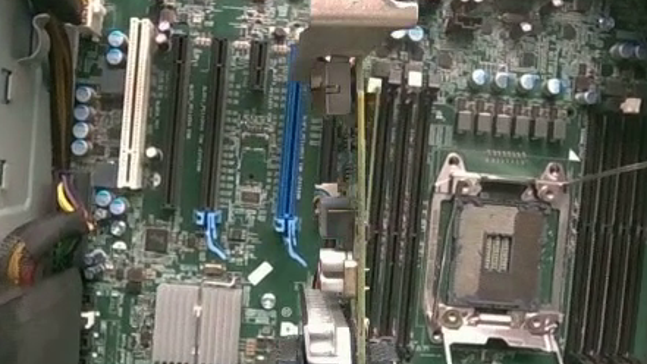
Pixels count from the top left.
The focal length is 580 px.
What's the grasp width for the processor socket? Answer: About 0.075 metres.
How much distance separates the camera from the processor socket? Answer: About 0.312 metres.
